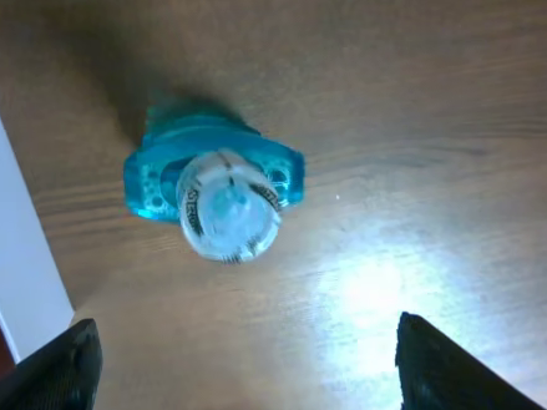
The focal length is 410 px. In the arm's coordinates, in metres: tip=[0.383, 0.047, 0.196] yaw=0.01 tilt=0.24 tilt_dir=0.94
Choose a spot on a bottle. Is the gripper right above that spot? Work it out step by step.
Bottle: at (214, 180)
Spot straight below the gripper: (195, 173)
Offset right in the image ≈ -0.002 m
Offset up in the image ≈ 0.032 m
Image right, in the arm's axes = (cos(yaw), sin(yaw)) = (cos(0.01), sin(0.01)) = (1.000, 0.010)
Image up, in the arm's axes = (-sin(yaw), cos(yaw)) = (-0.010, 1.000)
Move = offset right × image right + offset up × image up = -0.002 × (1.000, 0.010) + 0.032 × (-0.010, 1.000) = (-0.002, 0.032) m
New position = tip + move = (0.383, 0.047) + (-0.002, 0.032) = (0.381, 0.079) m
Distance to move = √((-0.002)² + 0.032²) = 0.032 m
Lined up (within 0.02 m)? 0.032 ≥ 0.02, so no
